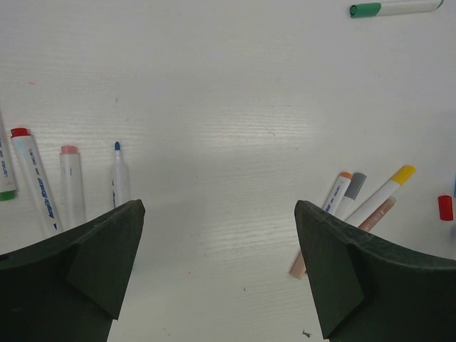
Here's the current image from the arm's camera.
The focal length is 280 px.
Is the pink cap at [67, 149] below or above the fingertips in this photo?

above

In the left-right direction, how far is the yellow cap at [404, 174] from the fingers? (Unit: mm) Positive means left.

-205

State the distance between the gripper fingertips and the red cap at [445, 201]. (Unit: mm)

330

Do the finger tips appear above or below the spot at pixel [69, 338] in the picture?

above

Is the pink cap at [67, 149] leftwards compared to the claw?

yes

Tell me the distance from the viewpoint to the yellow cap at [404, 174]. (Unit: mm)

315

